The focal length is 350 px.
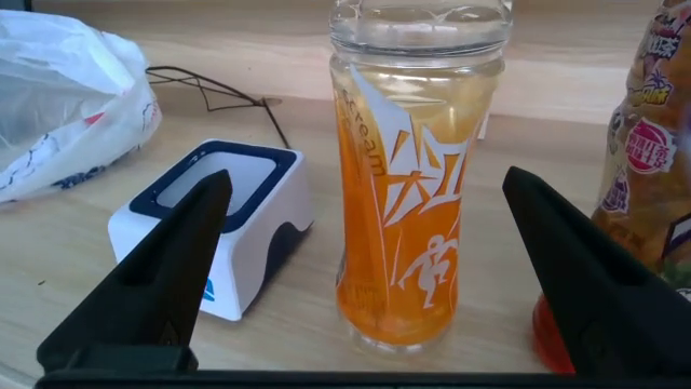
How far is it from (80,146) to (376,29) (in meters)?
0.368

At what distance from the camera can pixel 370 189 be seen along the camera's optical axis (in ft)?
0.433

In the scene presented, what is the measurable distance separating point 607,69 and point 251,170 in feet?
1.461

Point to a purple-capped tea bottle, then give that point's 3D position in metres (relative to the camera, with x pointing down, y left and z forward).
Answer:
(648,185), at (-0.004, -0.110, 0.126)

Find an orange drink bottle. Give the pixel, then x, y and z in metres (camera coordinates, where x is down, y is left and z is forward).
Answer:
(416, 172), at (-0.008, -0.025, 0.120)

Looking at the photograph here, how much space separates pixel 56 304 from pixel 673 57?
0.345 m

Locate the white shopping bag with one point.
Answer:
[65, 103]

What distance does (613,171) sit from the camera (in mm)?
140

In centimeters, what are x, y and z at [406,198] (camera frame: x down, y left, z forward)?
(0.1, -2.3, 12.7)

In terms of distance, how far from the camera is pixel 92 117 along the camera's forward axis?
36.3cm

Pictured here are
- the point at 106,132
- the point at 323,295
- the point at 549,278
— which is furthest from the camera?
the point at 106,132

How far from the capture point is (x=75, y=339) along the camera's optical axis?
0.063m

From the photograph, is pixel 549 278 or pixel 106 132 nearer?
pixel 549 278

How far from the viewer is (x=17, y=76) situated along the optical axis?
44.7 centimetres

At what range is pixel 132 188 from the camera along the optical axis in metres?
0.359

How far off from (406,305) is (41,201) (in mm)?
372

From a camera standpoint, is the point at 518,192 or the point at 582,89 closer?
the point at 518,192

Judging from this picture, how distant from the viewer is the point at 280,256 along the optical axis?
24.3 centimetres

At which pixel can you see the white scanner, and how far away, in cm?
(246, 253), 20.3 cm

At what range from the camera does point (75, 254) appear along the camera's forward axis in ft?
0.909

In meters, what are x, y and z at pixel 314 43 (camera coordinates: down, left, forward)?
(-0.232, 0.043, 0.542)
